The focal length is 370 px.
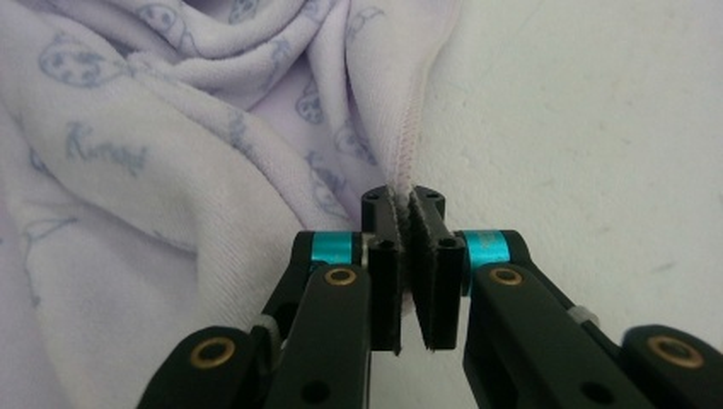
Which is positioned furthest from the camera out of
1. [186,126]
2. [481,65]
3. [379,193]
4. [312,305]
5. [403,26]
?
[481,65]

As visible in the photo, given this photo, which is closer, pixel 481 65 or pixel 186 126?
pixel 186 126

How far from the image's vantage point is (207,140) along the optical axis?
137 millimetres

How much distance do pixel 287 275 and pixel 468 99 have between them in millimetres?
133

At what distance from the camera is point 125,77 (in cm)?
15.5

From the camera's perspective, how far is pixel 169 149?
12.4cm

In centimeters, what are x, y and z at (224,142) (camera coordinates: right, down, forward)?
(-5.4, -2.4, 14.6)

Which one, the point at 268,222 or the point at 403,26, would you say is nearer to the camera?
the point at 268,222

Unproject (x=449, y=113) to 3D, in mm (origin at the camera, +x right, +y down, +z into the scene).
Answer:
(41, -42, 170)

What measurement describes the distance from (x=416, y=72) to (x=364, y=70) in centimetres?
2.1

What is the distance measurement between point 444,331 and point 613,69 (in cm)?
17.4

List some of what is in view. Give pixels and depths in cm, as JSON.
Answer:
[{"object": "lilac towel", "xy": [169, 171], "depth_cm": 12.0}]

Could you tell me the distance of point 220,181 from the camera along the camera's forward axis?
121mm

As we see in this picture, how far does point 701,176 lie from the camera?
0.499 ft

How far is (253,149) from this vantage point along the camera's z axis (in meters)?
0.149

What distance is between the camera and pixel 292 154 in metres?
0.154

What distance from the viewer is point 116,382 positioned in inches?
3.84
